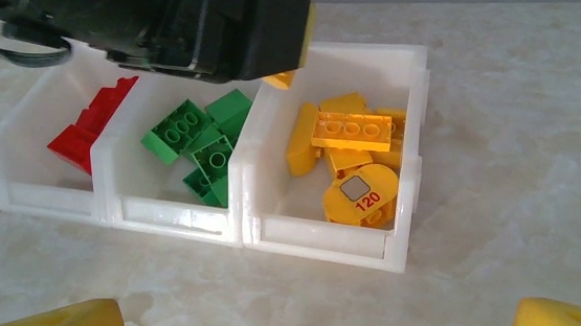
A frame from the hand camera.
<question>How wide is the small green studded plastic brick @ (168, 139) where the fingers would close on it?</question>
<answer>3.0 centimetres.</answer>
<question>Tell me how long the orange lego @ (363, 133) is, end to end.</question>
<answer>6.4 centimetres.</answer>
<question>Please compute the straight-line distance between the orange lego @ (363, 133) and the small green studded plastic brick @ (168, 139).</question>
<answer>16.6 centimetres.</answer>
